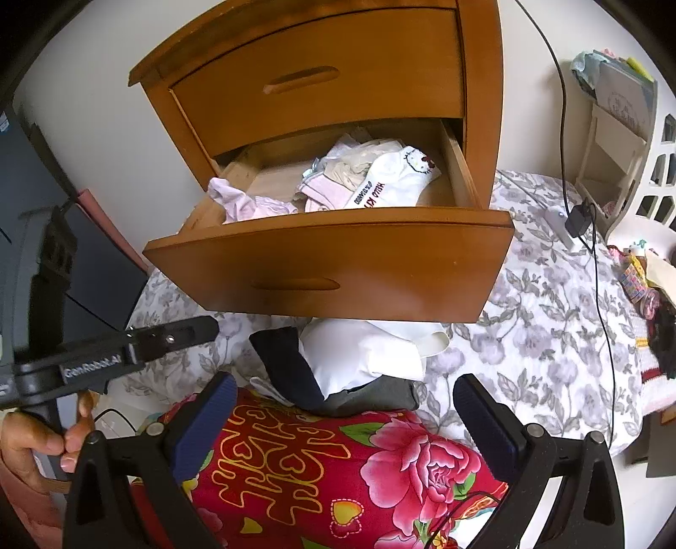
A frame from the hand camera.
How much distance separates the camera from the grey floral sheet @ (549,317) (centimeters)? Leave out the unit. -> 34.7
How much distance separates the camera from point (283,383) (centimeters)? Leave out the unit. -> 26.3
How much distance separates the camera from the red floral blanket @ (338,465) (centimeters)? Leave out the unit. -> 18.6
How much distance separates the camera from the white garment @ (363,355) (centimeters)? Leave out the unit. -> 27.8
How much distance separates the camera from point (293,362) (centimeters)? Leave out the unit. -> 26.3
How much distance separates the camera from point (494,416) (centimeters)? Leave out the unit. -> 7.6
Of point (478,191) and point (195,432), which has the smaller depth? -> point (195,432)
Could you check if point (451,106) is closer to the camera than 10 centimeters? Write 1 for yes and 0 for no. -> 0
